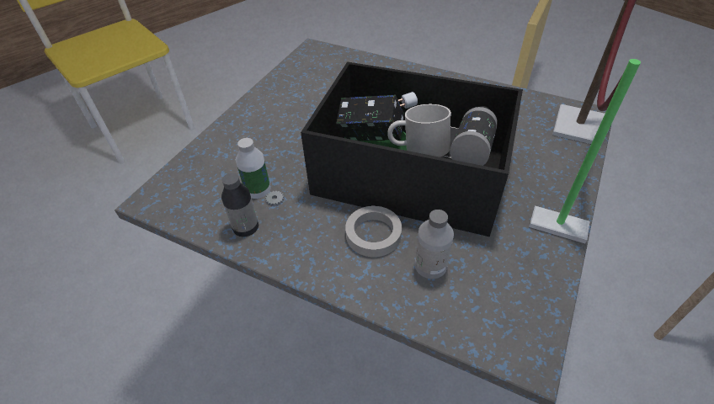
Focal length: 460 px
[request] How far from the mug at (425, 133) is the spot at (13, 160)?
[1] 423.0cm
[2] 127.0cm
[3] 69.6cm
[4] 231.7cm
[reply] 4
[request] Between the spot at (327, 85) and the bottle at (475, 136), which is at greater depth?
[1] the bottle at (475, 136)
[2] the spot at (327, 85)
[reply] 2
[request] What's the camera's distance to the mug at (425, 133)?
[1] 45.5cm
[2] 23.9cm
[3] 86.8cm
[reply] 3
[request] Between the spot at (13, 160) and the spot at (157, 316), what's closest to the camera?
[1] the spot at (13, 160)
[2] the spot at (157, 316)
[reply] 2
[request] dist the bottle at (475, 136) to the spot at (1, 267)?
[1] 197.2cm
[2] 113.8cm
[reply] 1
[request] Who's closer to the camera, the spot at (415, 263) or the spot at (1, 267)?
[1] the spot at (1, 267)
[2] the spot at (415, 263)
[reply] 2
